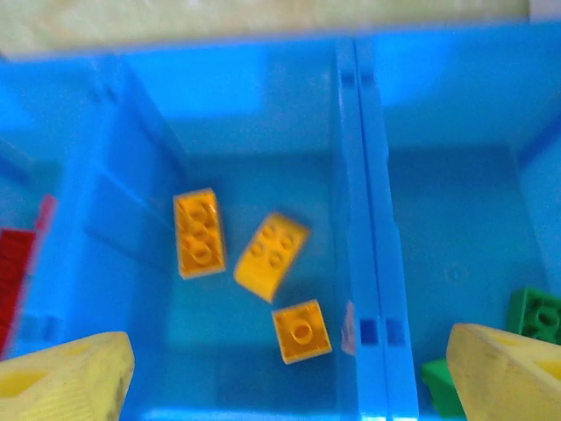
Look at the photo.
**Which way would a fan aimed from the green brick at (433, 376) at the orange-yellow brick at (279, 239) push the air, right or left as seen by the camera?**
left

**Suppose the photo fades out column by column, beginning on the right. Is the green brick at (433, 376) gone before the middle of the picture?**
yes

